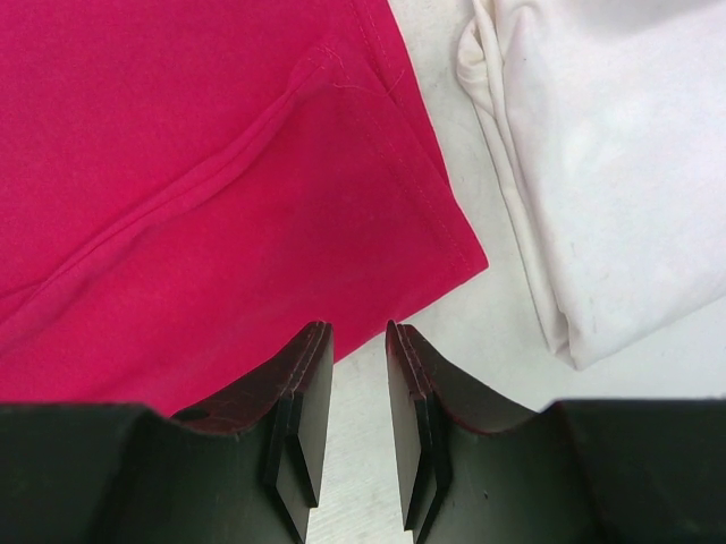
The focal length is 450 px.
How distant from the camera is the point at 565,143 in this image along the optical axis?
0.740ft

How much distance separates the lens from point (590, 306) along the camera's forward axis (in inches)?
9.40

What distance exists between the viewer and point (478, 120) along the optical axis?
0.773ft

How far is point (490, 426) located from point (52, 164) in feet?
0.710

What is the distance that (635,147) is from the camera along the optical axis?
0.235m

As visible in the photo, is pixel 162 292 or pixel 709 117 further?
pixel 709 117

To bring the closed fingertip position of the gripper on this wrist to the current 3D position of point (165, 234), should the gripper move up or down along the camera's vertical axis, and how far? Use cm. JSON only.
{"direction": "up", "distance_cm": 3.6}

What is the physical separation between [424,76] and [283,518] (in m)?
0.210

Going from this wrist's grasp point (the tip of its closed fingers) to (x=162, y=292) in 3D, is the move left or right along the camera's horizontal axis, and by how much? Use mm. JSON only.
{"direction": "left", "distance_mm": 91}

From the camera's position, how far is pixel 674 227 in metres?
0.247

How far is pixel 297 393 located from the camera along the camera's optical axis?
8.5cm

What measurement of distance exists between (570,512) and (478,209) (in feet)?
0.747

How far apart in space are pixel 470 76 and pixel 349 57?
59 millimetres

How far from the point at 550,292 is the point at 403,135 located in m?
0.124

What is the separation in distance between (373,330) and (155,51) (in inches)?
6.60

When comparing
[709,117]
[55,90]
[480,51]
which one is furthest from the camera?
[709,117]

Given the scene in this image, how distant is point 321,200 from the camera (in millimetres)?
222

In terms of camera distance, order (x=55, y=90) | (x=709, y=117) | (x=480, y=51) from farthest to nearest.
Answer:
1. (x=709, y=117)
2. (x=480, y=51)
3. (x=55, y=90)

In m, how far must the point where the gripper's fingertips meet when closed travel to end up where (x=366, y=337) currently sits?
0.096

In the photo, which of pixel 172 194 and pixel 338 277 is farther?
pixel 338 277

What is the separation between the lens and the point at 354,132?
21.8 cm

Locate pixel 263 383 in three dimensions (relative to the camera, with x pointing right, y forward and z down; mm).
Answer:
(-19, 89, 23)

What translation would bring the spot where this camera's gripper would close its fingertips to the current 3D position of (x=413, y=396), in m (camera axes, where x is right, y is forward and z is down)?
(0.013, -0.064, 0.005)

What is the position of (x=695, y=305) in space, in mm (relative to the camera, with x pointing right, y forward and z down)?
(202, 266, 21)

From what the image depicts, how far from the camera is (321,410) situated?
0.124 metres

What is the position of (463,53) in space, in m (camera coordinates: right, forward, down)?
(0.050, 0.214, -0.105)

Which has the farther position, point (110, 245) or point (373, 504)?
point (373, 504)
